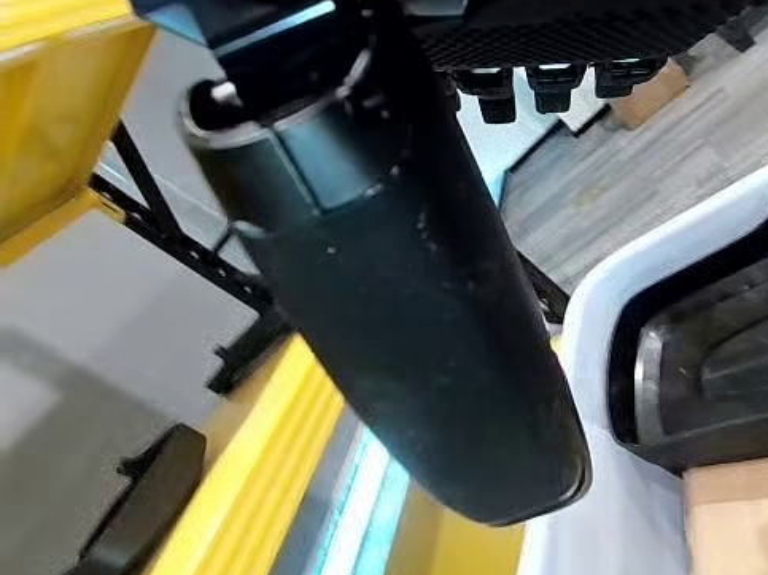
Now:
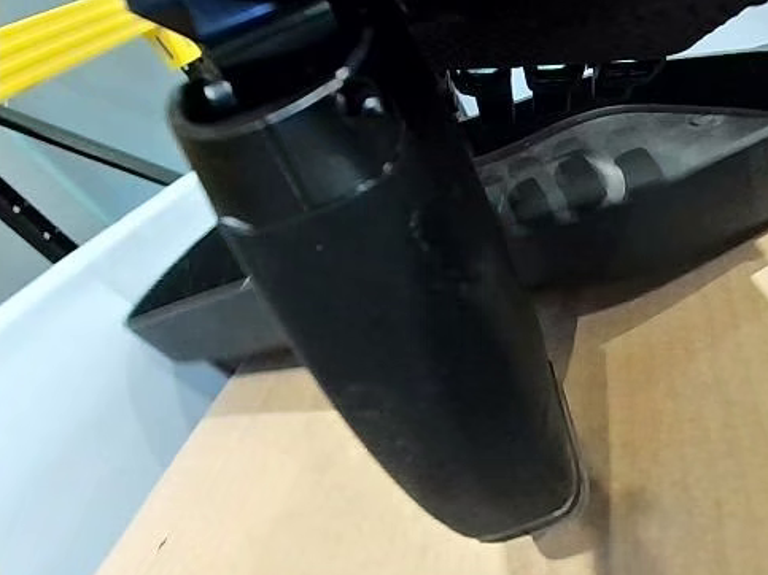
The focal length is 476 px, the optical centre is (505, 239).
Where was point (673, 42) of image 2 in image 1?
on the gripper
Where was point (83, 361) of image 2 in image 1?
[600, 474]
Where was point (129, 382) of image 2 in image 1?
[624, 481]
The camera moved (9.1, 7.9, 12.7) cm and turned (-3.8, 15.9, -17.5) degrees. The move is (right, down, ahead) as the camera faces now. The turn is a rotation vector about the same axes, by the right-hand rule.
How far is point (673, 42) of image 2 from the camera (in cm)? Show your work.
Match in image 1: it moves with the camera, so can't triangulate
Depth ~ 7.7 cm
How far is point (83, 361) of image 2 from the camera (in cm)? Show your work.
Match in image 1: (600, 474)
Lens distortion: small
With the camera's turn undone = (600, 474) rotated by (3.8, -15.9, 17.5) degrees = (399, 434)
Parallax in x = 399 - 83 = 316 px
Pixels from centre = 399 - 505 = -106 px
Depth = (focal length * move right - pixels from centre * move ahead) / parallax = (476 * 9.1 - (-106) * 12.7) / 316 = (4331.6 - (-1346.2)) / 316 = 5677.8 / 316 = 18.0 cm
